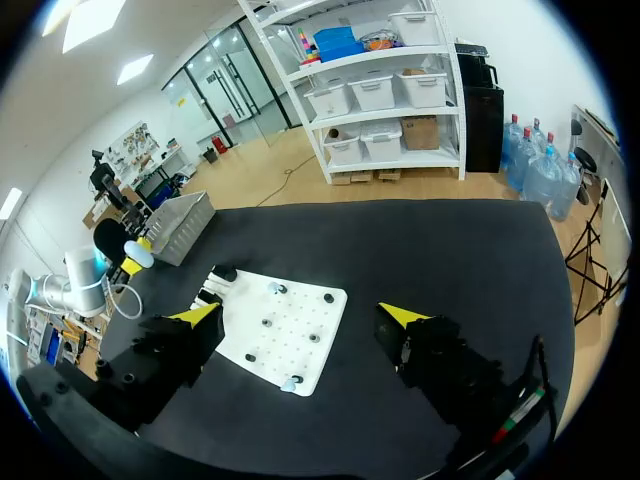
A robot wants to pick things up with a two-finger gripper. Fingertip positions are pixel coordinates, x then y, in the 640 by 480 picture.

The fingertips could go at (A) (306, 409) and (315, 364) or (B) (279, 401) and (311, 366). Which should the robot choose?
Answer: B

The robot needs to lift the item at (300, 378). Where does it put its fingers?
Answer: [[283, 381], [310, 386]]

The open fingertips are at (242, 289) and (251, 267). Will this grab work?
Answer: No

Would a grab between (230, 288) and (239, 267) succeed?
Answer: Yes

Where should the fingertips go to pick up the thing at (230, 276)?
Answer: [[221, 288], [235, 264]]

